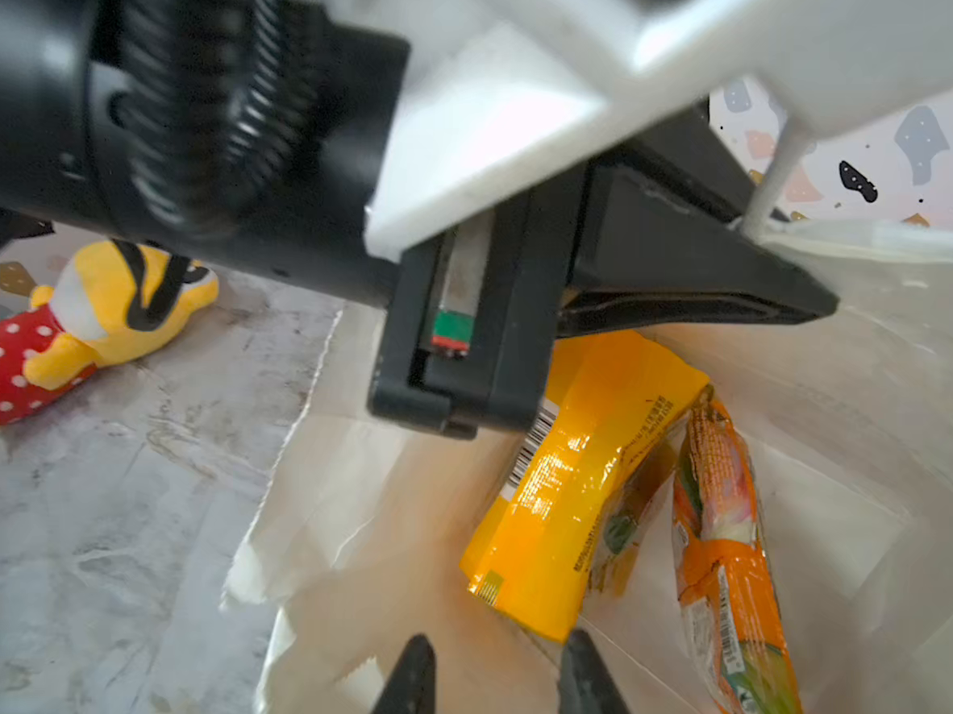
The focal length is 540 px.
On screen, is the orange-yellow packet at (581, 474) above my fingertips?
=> Yes.
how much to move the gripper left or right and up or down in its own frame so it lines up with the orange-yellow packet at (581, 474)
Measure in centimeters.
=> Aligning the claw with the orange-yellow packet at (581, 474) in gripper coordinates takes 3.7 cm right and 5.8 cm down.
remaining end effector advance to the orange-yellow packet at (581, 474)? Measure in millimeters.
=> For the fingertips to be even with the orange-yellow packet at (581, 474), the arm must advance 120 mm.
